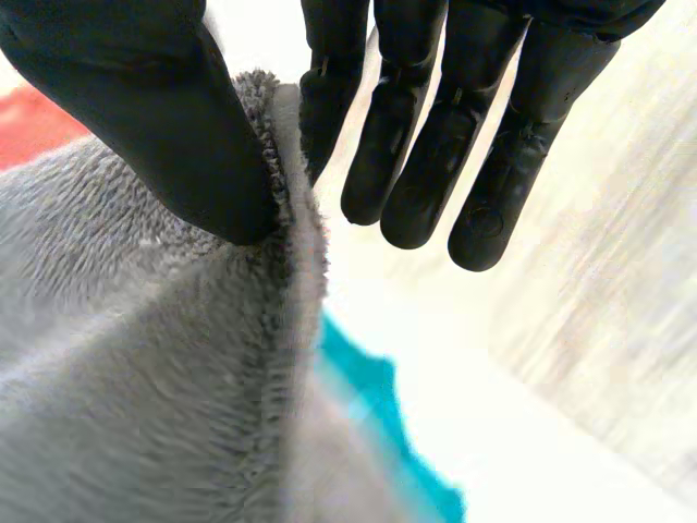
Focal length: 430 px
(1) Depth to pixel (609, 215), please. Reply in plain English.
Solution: Close to 57.8 cm.
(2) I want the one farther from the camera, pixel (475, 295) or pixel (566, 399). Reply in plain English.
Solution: Pixel (475, 295), by depth.
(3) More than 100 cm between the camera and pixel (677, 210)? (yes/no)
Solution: No
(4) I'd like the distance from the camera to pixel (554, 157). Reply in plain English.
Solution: Approximately 62.6 cm.
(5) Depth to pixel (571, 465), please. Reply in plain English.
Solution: About 41.3 cm.
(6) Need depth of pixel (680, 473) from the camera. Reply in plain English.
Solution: Its depth is about 51.3 cm.
